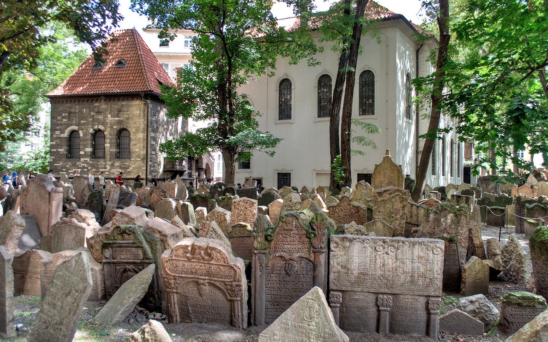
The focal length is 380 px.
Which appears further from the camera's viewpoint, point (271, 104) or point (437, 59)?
point (271, 104)

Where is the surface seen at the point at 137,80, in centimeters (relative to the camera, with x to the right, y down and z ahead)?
(-904, -599, 2536)

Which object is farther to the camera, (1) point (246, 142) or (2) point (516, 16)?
(1) point (246, 142)

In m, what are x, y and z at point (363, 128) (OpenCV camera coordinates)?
(4.86, -2.30, 20.73)

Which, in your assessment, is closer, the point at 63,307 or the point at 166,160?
the point at 63,307

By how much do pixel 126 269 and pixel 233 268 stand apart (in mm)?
1523

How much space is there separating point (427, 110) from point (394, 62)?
5.80m

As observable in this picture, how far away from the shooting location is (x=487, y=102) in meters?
7.52

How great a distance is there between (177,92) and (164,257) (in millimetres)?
15846

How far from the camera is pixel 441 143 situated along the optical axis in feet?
90.2

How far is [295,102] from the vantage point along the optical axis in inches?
923

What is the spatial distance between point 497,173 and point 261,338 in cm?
733

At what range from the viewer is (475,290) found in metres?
5.60

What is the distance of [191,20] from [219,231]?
1429cm

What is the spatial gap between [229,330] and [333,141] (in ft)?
46.6

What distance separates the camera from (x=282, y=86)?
24.1 meters

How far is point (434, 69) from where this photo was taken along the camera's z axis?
2645 centimetres

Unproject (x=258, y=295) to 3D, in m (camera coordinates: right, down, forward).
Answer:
(-0.19, 1.50, 4.61)

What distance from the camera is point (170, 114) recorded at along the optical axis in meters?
19.3

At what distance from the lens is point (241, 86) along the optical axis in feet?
82.7

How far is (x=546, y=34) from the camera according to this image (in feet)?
23.1

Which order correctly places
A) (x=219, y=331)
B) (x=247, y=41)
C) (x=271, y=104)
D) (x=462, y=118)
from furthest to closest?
1. (x=271, y=104)
2. (x=247, y=41)
3. (x=462, y=118)
4. (x=219, y=331)

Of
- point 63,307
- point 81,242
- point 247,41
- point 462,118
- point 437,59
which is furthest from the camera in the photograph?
point 247,41
